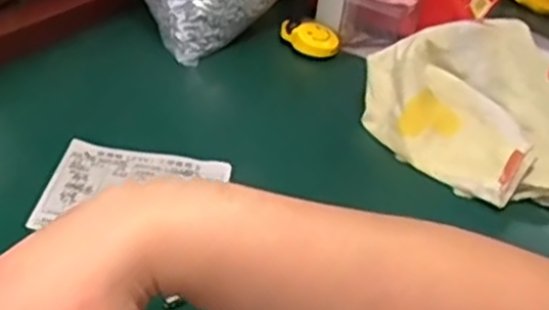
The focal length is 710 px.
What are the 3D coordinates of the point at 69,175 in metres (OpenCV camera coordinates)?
(-0.131, 0.013, 0.450)

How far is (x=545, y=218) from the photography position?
477mm

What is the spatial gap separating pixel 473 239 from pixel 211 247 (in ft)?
0.40

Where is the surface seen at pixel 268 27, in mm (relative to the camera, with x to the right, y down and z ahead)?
(-6, -119, 656)

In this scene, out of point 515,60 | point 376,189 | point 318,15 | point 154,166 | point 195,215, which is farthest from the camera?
point 318,15

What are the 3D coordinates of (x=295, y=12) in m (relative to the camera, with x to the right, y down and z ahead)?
(0.021, -0.137, 0.682)

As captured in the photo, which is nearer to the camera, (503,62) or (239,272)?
(239,272)

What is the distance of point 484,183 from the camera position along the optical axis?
47.9cm

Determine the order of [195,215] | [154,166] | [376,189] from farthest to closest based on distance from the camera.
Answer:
[376,189]
[154,166]
[195,215]

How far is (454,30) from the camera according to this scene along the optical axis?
0.55m

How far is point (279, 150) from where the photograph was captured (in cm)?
63.5

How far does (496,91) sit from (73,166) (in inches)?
12.06

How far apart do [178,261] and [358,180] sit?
375 mm

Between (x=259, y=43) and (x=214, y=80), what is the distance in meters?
0.05

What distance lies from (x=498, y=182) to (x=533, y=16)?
0.39 meters

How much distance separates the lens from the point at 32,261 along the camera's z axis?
23.9 centimetres

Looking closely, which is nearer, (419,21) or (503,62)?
(503,62)

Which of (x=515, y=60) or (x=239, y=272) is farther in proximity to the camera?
(x=515, y=60)

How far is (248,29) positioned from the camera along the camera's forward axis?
25.52 inches

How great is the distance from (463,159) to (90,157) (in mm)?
255

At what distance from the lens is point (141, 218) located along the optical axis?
0.814ft

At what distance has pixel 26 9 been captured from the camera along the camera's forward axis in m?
0.63

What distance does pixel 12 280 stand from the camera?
0.776 ft
